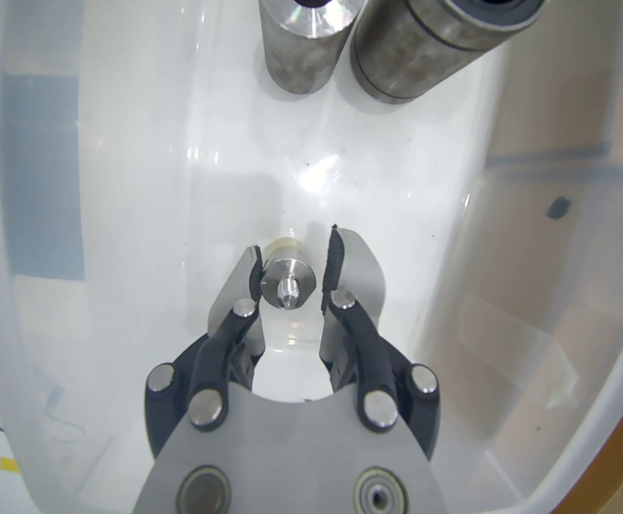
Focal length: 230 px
Which lies at a shorter distance from the camera: the tray wall at column 536, row 341 or the surface at column 188, row 338?
=> The tray wall at column 536, row 341 is nearer the lens.
Work out how far the surface at column 216, row 260 is from the camera's viewpoint.
=> About 5.7 inches from the camera.
Give the depth of the surface at column 238, row 87 relative to the camera.
=> About 4.8 inches.
Need depth of the surface at column 68, row 51 from the camera.
=> Approximately 4.3 inches.
the surface at column 296, row 69 further than 8 inches from cam
=> no
